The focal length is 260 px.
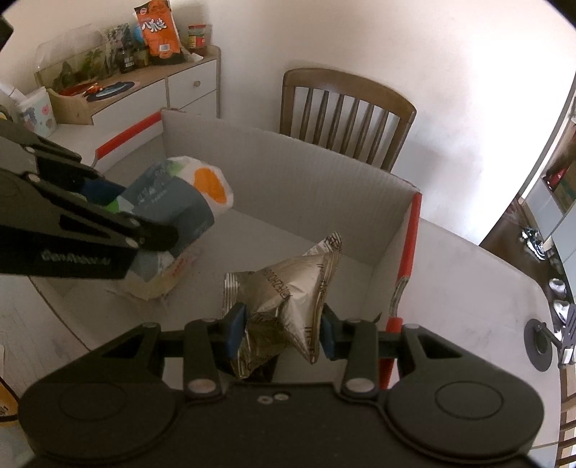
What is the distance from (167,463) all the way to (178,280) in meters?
0.220

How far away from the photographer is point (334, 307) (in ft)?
0.792

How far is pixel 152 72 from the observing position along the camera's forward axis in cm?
64.1

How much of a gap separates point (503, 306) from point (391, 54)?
79.1 cm

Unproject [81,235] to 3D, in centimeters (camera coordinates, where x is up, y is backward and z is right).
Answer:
(0.4, -7.9, -7.4)

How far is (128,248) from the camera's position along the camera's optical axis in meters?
0.102

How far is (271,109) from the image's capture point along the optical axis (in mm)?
946

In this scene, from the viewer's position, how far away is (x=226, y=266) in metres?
0.259

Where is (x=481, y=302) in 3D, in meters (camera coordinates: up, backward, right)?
(-0.070, -0.260, 0.248)

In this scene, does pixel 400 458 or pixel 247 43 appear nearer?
pixel 400 458

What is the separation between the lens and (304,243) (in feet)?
0.936

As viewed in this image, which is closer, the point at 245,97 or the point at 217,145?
the point at 217,145

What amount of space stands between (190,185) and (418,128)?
900 millimetres

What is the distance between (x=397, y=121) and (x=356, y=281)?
73.8 cm

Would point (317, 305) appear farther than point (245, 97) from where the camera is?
No

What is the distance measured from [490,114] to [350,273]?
876 mm

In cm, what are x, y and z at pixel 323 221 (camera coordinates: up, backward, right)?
(2.4, -26.0, 4.1)

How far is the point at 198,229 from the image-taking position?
0.186 m

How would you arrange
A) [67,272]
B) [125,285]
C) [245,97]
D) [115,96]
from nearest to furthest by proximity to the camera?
[67,272], [125,285], [115,96], [245,97]

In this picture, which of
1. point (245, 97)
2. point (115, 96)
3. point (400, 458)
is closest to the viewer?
point (400, 458)

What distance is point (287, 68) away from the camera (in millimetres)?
801

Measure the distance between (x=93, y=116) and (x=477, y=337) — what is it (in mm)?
804

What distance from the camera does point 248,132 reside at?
0.746ft
